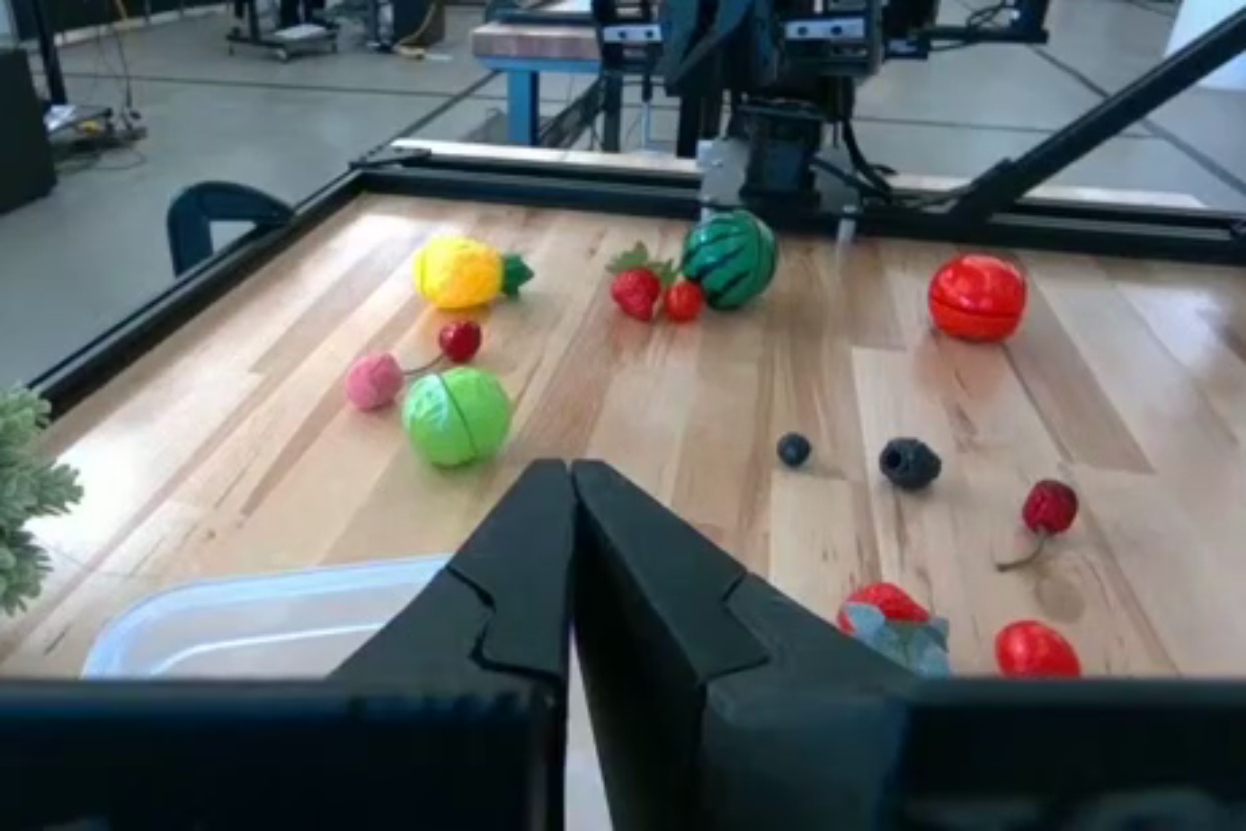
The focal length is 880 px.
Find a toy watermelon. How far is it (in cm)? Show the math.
Location: (732, 246)
Edge pixels: (699, 285), (765, 226)
Size in the image = sqrt((765 - 699)^2 + (285 - 226)^2) = 89 px
Physical size ≈ 5.6 cm
Depth = focal length * physical size / size in the image = 880 * 5.6 / 89 = 55.4 cm
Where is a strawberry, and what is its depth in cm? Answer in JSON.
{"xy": [686, 300], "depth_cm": 54.0}
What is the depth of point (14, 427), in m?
0.264
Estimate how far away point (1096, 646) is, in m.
0.313
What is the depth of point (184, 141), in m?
3.644
